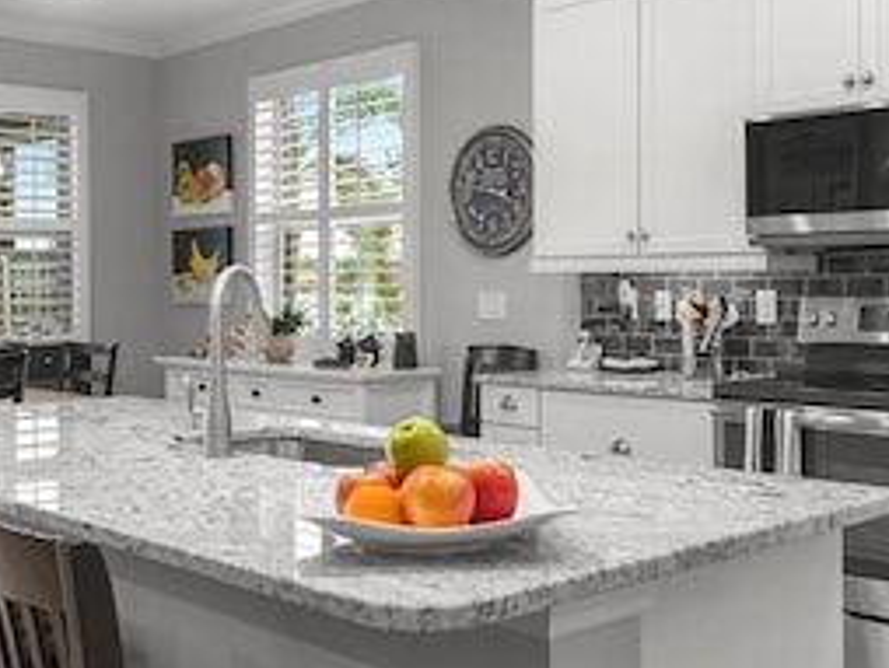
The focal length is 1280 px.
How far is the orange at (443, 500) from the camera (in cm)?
155.8
